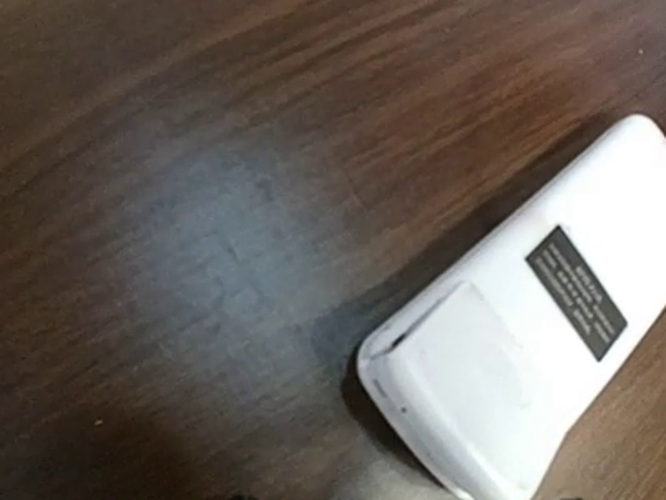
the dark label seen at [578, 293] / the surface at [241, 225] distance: 91 millimeters
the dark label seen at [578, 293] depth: 141 millimeters
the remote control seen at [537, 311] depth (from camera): 136 millimeters
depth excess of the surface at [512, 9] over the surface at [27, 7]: 47 millimeters
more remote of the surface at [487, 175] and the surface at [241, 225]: the surface at [487, 175]
